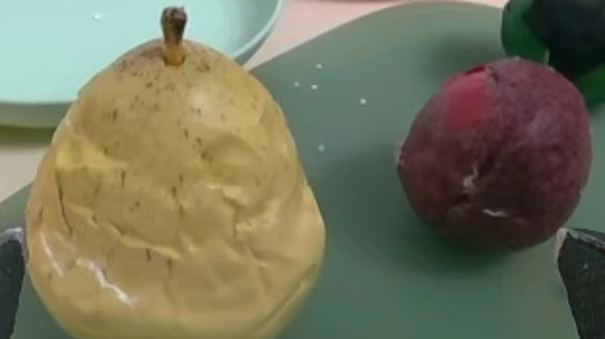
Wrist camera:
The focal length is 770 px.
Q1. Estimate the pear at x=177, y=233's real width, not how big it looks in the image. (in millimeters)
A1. 69

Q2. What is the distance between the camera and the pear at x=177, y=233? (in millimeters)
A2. 163

